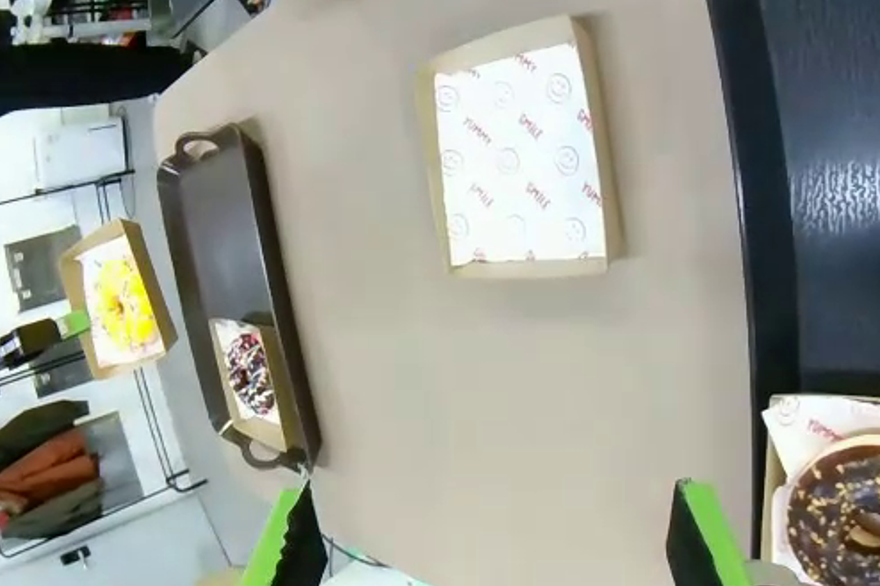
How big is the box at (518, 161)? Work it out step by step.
Actual size: about 15.7 cm
Endpoints: (499, 32), (535, 277)
Size in pixels = sqrt((535 - 499)^2 + (277 - 32)^2) = 248 px
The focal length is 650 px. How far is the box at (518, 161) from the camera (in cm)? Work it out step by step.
Depth = focal length * actual size / size in pixels = 650 * 15.7 / 248 = 41.1 cm
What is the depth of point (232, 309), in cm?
76.6
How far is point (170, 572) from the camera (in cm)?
371.5
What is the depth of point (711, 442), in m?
0.365
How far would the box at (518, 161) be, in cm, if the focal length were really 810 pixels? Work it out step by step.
Depth = focal length * actual size / size in pixels = 810 * 15.7 / 248 = 51.3 cm
